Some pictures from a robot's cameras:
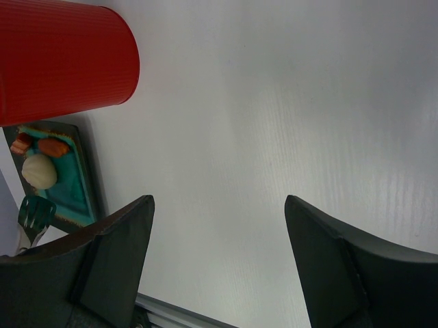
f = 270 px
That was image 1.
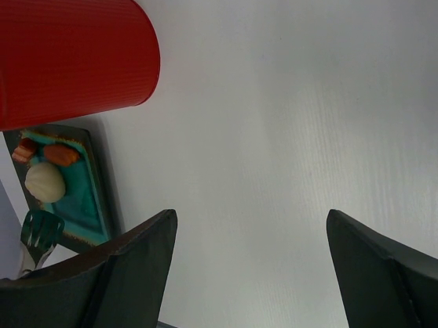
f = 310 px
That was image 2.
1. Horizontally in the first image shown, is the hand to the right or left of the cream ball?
right
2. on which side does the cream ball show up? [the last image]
left
